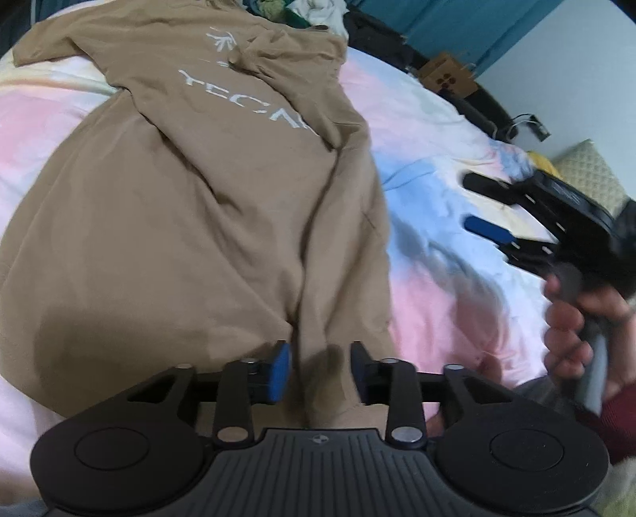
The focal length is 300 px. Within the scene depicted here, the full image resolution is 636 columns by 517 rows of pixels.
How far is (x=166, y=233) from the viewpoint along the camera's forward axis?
0.17 meters

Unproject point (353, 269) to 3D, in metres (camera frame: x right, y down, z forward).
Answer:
(0.024, -0.003, 0.217)

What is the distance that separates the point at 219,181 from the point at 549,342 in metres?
0.29

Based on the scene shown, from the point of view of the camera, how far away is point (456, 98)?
1.02 metres

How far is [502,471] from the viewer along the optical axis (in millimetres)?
43

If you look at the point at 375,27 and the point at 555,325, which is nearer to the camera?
the point at 555,325

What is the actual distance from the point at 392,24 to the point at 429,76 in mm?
374

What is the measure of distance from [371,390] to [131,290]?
0.14 metres

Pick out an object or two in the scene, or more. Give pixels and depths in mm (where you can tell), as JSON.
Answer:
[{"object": "pillow", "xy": [588, 171]}, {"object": "tan T-shirt", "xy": [191, 223]}, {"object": "cardboard box", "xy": [449, 78], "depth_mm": 1265}, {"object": "pastel bed sheet", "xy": [433, 131]}]

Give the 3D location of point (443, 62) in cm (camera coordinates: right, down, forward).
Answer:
(64.9, -112.6, 118.3)

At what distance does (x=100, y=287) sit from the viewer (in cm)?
13.3

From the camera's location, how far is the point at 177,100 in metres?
0.20

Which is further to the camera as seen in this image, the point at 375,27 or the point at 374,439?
the point at 375,27

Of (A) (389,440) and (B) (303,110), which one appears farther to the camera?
(B) (303,110)

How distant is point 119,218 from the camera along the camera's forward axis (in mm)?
154

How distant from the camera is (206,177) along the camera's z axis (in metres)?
0.19

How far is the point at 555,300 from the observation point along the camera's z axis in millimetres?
198

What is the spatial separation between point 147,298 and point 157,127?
0.456 feet
